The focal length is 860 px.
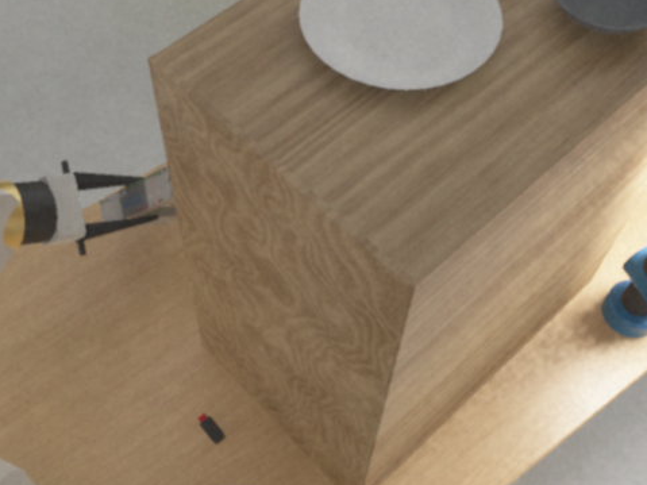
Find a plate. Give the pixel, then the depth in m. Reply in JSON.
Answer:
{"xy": [400, 18], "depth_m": 0.720}

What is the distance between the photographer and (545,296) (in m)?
1.02

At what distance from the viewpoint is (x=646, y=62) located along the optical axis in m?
0.71

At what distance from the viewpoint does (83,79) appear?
2226 mm

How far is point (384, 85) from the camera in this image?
665 mm

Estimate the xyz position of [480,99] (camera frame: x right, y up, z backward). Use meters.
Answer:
(0.121, 0.111, -0.680)

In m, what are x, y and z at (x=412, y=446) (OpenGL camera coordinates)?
(0.105, -0.242, -1.042)

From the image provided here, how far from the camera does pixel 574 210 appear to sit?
813 mm

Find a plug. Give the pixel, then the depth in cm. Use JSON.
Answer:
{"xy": [211, 428], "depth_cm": 107.9}

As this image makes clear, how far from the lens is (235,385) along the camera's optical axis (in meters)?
1.12

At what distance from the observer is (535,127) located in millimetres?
667

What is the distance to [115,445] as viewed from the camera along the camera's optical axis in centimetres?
107.3

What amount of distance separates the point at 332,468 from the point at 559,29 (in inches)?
22.08
